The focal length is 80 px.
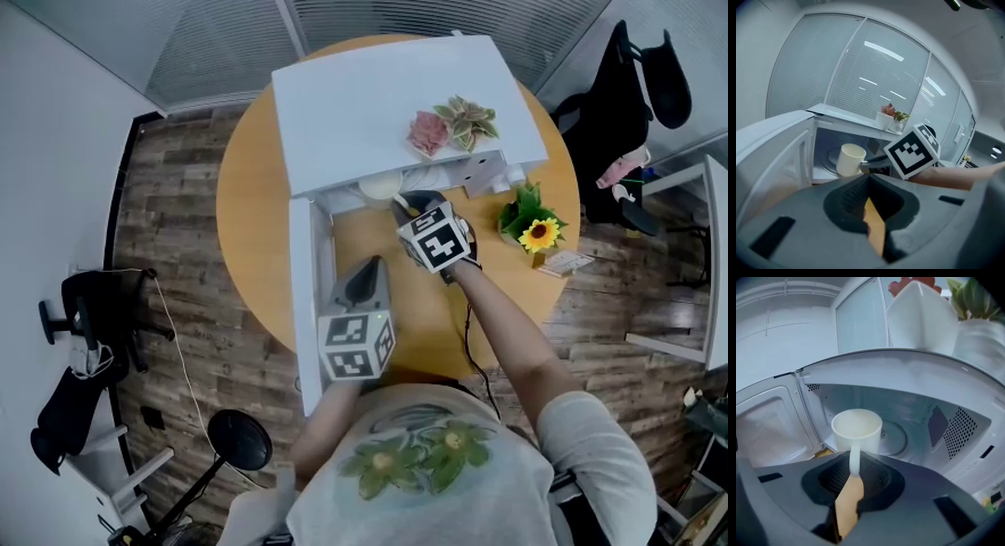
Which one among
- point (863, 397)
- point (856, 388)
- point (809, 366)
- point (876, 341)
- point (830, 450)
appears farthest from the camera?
point (876, 341)

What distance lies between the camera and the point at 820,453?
216 millimetres

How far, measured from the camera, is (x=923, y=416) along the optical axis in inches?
11.42

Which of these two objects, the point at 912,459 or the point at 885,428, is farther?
the point at 885,428

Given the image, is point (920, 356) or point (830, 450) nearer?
point (920, 356)

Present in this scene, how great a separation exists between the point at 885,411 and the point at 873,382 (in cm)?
31.1

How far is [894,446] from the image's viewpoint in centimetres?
22.0

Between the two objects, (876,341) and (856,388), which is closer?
(856,388)

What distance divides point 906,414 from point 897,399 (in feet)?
0.246

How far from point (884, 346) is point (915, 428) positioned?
2.795 ft

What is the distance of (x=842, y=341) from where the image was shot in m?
1.034

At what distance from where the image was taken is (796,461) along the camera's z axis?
0.470 feet

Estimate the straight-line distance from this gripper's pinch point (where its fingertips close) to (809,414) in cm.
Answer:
14.0

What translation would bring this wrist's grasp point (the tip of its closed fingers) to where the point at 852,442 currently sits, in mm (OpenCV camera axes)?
(-1, -10, 0)

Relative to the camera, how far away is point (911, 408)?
1.035 ft

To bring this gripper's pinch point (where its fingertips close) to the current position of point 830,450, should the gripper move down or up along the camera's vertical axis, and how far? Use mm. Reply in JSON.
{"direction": "down", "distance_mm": 82}

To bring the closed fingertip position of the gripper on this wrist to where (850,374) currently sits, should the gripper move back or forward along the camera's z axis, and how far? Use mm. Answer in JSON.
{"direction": "back", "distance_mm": 28}

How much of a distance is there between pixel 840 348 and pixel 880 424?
161.9 cm

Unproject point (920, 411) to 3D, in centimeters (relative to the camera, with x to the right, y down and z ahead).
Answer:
(20.0, -0.1, 29.8)

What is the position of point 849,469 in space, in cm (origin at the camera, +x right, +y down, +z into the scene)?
(-2.7, 8.2, 9.3)

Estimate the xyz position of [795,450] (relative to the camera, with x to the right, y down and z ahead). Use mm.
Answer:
(-202, 110, 145)

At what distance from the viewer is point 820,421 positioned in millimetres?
188

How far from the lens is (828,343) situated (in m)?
0.982

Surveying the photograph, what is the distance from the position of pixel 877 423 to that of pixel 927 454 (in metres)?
0.163

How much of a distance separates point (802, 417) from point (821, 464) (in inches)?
5.61

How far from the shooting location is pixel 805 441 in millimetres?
165

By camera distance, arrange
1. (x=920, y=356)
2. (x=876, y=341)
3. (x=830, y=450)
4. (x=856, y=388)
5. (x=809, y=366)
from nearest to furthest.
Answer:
(x=920, y=356) → (x=809, y=366) → (x=830, y=450) → (x=856, y=388) → (x=876, y=341)
